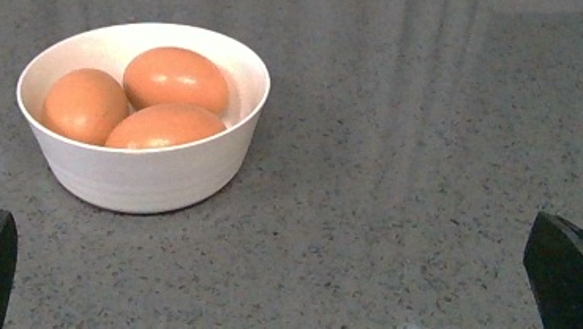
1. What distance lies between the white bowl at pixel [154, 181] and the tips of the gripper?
The gap is 16.3 centimeters.
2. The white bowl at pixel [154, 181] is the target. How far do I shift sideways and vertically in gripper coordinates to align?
Move 3.1 centimeters to the left and 9.3 centimeters down.
